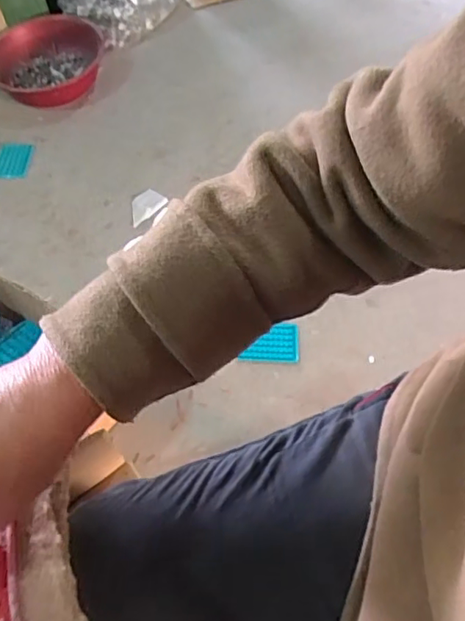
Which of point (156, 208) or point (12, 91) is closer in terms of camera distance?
point (156, 208)

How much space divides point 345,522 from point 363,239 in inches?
7.48

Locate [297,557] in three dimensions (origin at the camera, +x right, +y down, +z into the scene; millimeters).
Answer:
(42, 159, 352)

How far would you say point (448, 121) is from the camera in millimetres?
234

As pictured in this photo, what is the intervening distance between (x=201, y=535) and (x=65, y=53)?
66.38 inches

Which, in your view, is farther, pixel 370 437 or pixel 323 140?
pixel 370 437

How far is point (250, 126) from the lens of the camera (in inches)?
63.18

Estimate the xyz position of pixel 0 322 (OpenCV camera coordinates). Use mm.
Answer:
(-420, 21, 971)

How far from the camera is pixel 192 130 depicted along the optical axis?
154.9 cm

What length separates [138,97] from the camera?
5.256ft

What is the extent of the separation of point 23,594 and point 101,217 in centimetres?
121.6

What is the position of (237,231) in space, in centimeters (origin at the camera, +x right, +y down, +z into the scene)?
(0.3, -4.3, 29.6)

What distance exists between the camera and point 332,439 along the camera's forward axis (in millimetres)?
396

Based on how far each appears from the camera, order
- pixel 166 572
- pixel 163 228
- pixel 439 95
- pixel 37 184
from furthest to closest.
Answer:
pixel 37 184 > pixel 166 572 > pixel 163 228 > pixel 439 95

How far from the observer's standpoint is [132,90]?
161.2cm

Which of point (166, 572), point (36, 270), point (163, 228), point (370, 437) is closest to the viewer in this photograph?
point (163, 228)

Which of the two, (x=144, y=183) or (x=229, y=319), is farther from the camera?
(x=144, y=183)

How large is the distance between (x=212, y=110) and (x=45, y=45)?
0.559 m

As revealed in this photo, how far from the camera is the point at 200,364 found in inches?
11.50

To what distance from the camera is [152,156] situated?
4.932ft

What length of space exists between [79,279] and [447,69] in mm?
1156

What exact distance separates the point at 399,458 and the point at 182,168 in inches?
49.78

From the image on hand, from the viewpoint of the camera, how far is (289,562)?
351 mm
